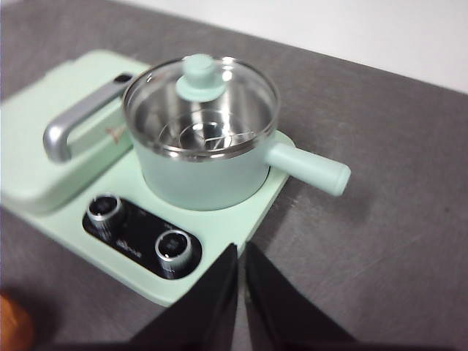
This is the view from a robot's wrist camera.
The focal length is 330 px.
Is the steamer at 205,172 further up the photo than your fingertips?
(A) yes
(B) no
A
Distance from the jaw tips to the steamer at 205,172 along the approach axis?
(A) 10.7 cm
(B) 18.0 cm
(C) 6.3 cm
B
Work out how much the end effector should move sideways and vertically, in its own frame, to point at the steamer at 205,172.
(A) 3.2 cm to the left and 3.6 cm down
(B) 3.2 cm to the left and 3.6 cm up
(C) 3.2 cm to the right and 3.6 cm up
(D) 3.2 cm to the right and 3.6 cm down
A
